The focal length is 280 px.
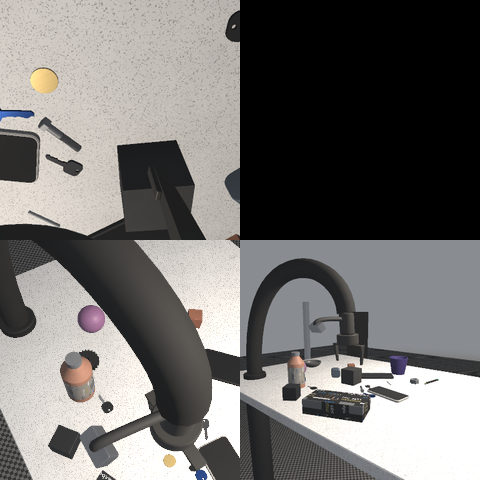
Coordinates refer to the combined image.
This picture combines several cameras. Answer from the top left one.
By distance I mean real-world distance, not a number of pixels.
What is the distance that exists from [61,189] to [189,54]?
0.20 m

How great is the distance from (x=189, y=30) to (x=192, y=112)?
0.08 metres

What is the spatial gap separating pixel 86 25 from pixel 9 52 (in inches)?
2.67

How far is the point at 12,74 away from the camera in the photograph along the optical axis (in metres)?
0.23

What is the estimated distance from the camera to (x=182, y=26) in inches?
8.98

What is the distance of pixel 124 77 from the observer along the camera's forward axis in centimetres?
24.8

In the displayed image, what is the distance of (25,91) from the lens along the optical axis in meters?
0.24

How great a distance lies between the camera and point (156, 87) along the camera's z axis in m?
0.26

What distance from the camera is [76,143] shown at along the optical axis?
0.908 feet

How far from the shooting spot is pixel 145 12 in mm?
218

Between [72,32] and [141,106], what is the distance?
0.10 metres

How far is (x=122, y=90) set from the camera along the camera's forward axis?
25.5cm

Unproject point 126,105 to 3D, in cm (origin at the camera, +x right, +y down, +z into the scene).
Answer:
(0.6, -1.3, 26.5)

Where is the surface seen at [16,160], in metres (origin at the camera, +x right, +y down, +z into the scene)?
(-0.108, 0.042, 0.280)

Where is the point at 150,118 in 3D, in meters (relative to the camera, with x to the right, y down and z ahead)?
(0.030, -0.002, 0.276)

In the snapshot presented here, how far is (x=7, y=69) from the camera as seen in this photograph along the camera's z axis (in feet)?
0.76

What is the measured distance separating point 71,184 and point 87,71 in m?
0.14
